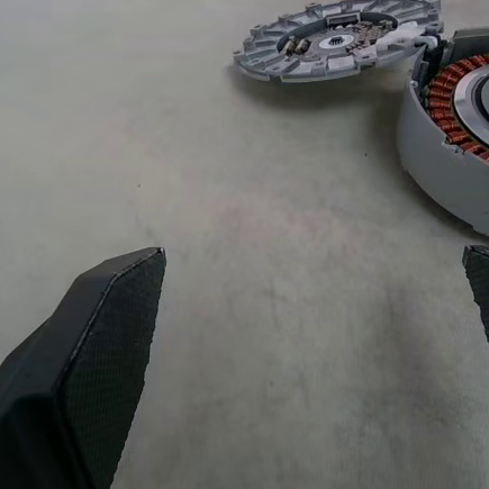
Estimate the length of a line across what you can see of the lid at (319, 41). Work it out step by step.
Real span: about 7.4 cm
Edges: (234, 56), (439, 21)
Span in pixels = sqrt((439 - 234)^2 + (56 - 21)^2) = 208 px
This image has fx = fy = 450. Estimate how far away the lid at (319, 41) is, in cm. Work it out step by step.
Distance = focal length * real span / span in pixels = 450 * 7.4 / 208 = 16.0 cm
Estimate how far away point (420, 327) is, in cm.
10.5
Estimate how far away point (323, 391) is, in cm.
9.7
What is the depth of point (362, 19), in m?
0.184
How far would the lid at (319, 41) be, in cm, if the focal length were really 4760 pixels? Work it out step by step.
Distance = focal length * real span / span in pixels = 4760 * 7.4 / 208 = 169.3 cm
